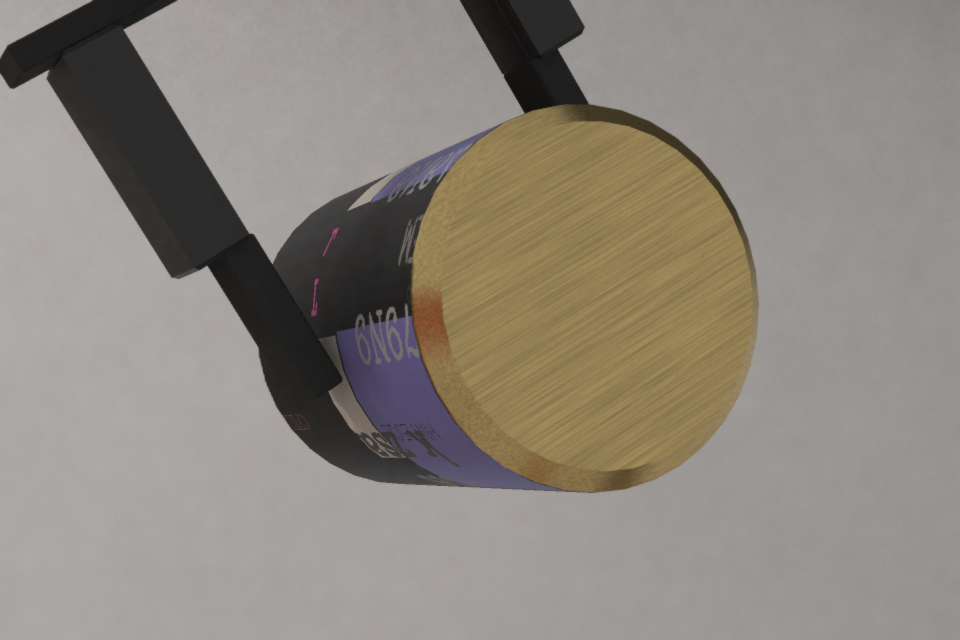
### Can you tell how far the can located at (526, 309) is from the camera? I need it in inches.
approximately 11.7 inches

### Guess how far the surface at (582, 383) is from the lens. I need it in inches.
approximately 11.9 inches

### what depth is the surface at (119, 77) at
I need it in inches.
approximately 12.5 inches

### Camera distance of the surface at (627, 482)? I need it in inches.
approximately 12.1 inches

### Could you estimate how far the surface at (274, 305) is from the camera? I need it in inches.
approximately 12.9 inches

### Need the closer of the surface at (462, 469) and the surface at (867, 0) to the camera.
the surface at (462, 469)

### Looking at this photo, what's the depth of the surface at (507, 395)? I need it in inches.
approximately 11.6 inches

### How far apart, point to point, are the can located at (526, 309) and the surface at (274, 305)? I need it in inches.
approximately 2.3 inches

